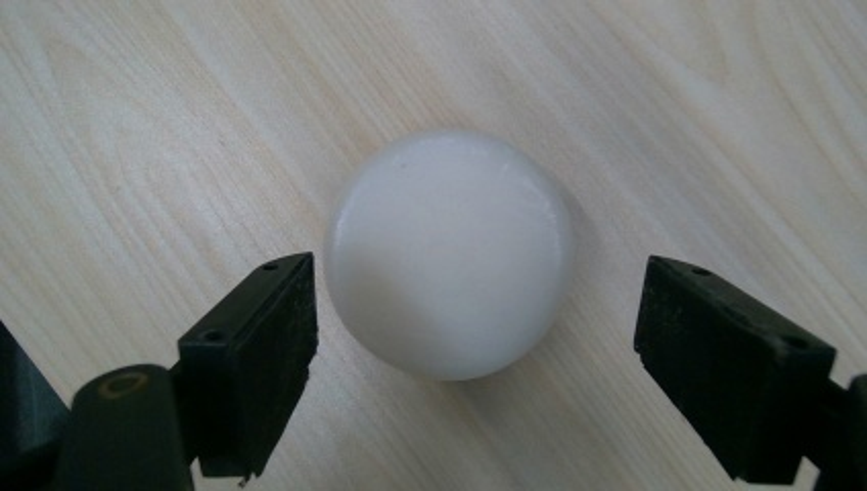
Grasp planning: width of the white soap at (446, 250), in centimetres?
6.1 cm
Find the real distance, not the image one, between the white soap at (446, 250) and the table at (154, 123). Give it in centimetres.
10.9 cm
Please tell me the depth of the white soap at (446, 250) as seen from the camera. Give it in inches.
4.2 in
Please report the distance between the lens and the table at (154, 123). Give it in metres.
0.144 m
